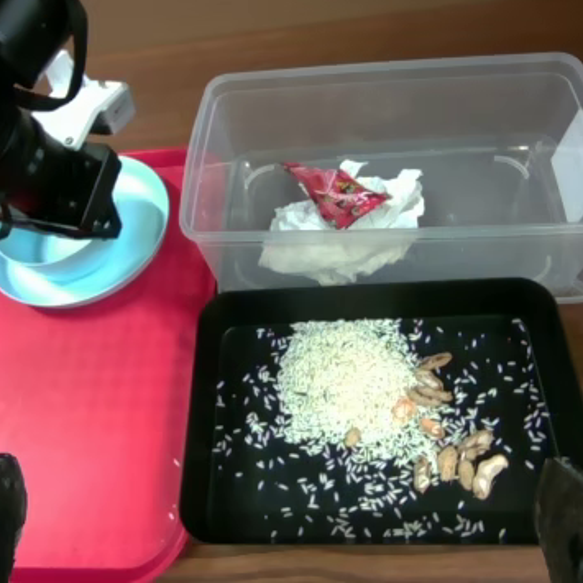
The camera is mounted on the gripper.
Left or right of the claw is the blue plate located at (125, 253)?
left

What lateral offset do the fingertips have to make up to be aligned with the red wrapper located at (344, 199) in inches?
right: 2.0 in

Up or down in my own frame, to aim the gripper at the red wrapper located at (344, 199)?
down

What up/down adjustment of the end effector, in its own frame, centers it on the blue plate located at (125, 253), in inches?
down: 4.2 in

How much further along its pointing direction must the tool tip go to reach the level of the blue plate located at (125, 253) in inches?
15.2 in

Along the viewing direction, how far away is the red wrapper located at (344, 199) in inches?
17.6 in

